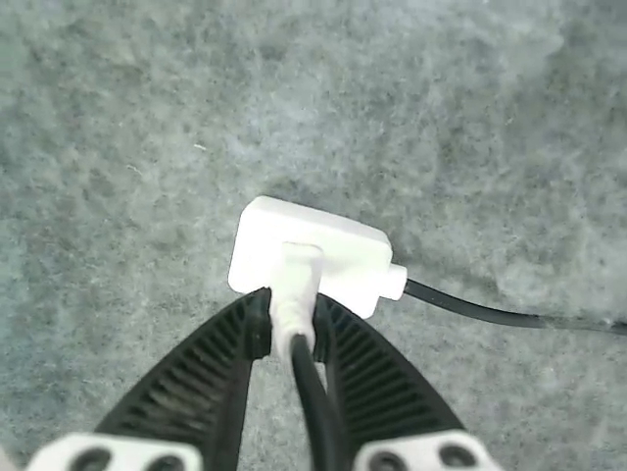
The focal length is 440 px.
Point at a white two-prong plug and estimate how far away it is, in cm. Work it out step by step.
Position in the image: (296, 285)
Edge pixels: (271, 300), (314, 304)
Size in the image = √((314 - 271)² + (304 - 300)²) = 43 px
Real size ≈ 1.3 cm
Depth = focal length · real size / size in the image = 440 · 1.3 / 43 = 13.3 cm
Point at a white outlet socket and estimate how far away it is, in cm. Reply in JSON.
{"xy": [338, 250], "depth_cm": 14.5}
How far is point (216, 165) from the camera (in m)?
0.149
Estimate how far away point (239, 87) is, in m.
0.141
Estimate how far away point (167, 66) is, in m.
0.140
